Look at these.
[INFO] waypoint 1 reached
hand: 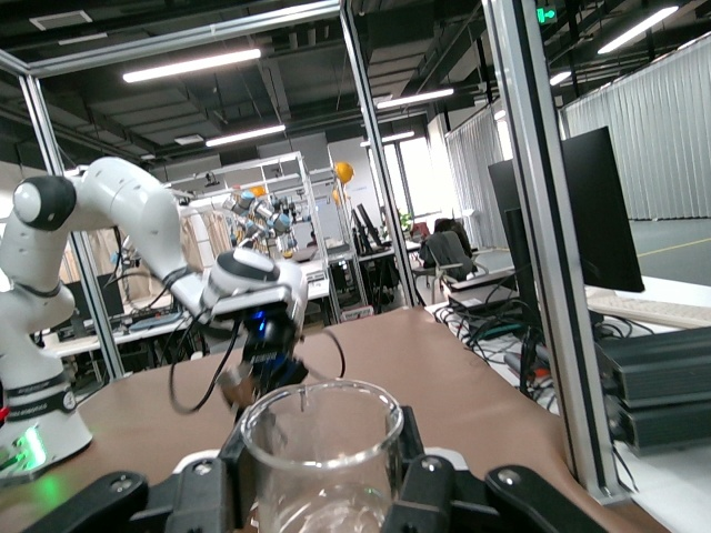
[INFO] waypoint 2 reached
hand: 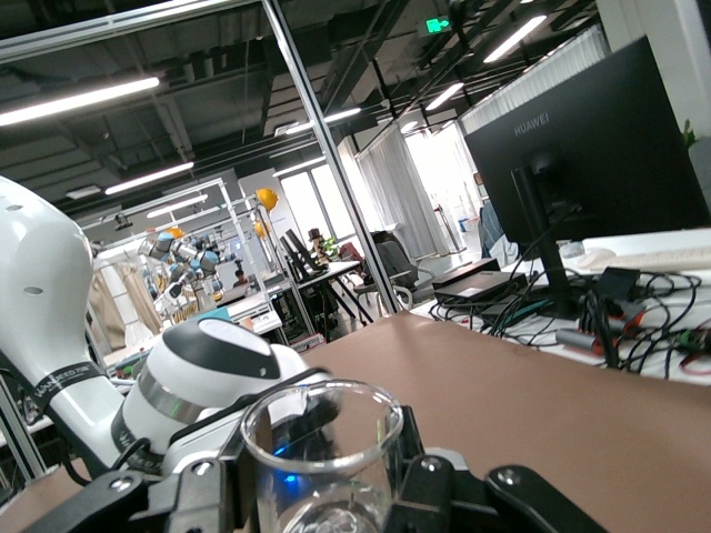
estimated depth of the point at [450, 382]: 31.3 inches
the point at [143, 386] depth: 12.1 inches
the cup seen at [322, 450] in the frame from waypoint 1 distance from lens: 6.5 inches
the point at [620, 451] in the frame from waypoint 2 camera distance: 18.3 inches
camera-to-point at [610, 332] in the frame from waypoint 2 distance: 26.1 inches
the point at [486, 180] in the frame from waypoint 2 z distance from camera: 44.6 inches
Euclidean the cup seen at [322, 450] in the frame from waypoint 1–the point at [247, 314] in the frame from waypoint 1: 18.2 inches
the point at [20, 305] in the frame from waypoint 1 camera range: 34.8 inches
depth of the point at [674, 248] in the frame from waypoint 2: 40.8 inches
